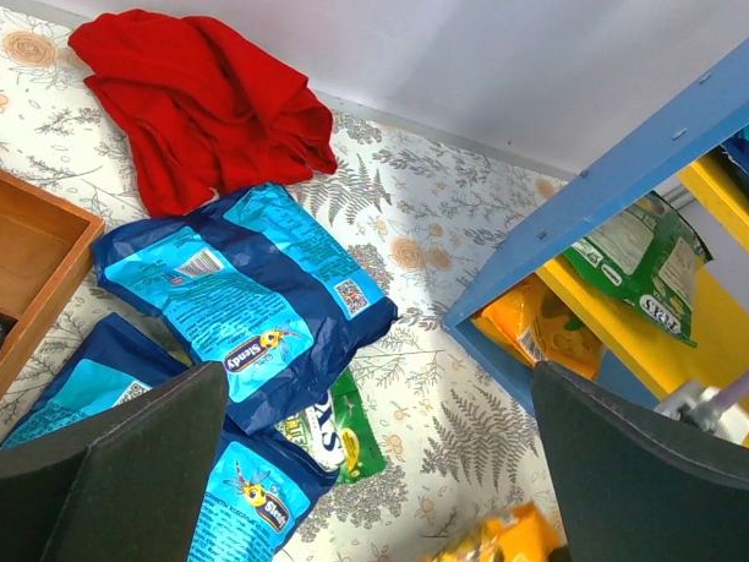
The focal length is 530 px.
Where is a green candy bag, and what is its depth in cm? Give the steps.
Position in the image: (331, 429)
Opposite edges: (316, 404), (371, 474)
Apparent size = √((371 − 316)² + (474 − 404)²) = 89 px
True size ≈ 6.9 cm
Depth = focal length × true size / apparent size = 530 × 6.9 / 89 = 41.1 cm
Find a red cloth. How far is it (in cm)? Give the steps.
Position in the image: (219, 113)
Opposite edges: (115, 122), (297, 72)
Apparent size = √((297 − 115)² + (122 − 72)²) = 189 px
True size ≈ 15.9 cm
Depth = focal length × true size / apparent size = 530 × 15.9 / 189 = 44.6 cm
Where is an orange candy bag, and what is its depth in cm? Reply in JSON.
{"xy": [496, 556], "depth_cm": 37.0}
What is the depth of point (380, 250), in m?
0.55
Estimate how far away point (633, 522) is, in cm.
8.9
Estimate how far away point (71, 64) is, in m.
0.47
